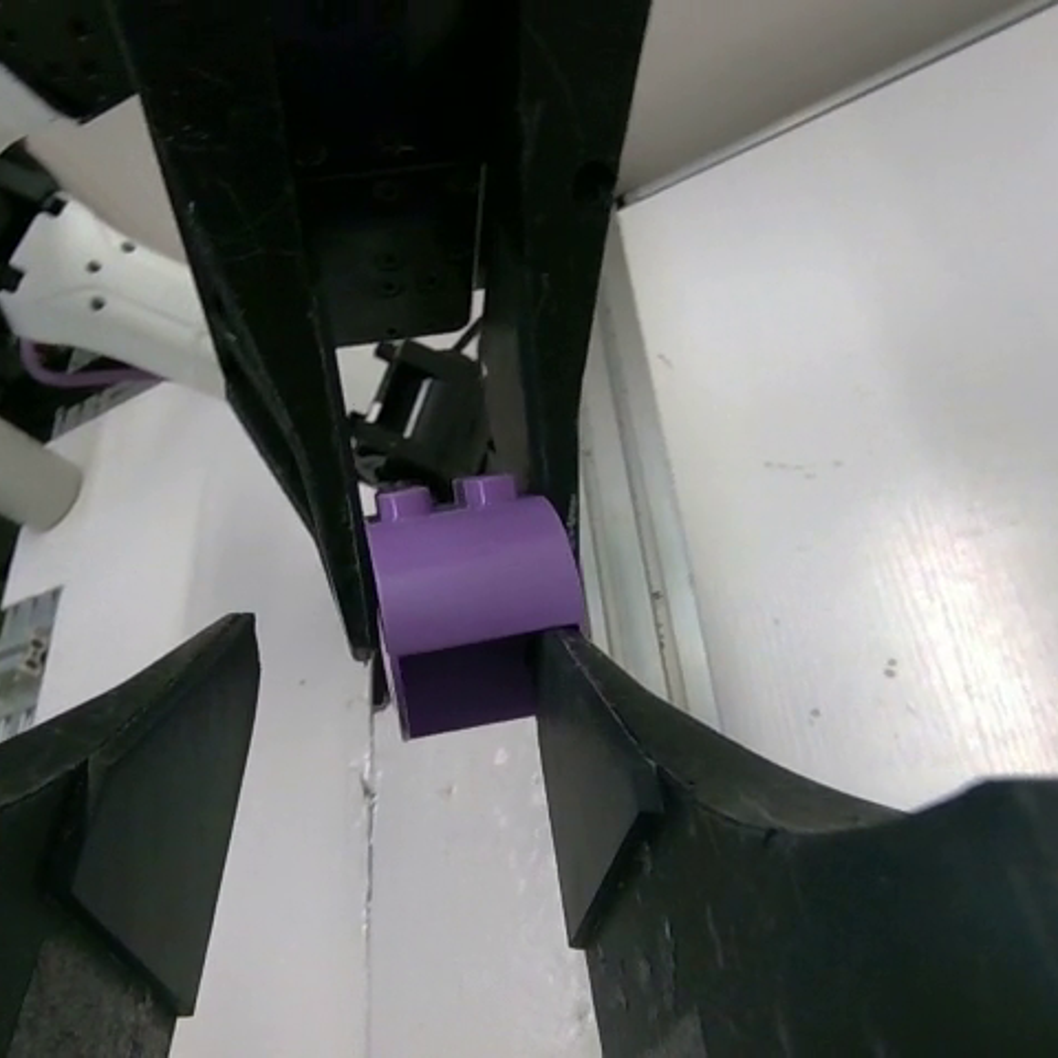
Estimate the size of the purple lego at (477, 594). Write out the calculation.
Actual span ~ 4.3 cm
Opposite edges: (458, 482), (499, 718)
Span in the image = sqrt((499 - 458)**2 + (718 - 482)**2) = 240 px
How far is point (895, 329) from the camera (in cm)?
48.6
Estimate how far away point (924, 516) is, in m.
0.431
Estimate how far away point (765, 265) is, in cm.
55.6
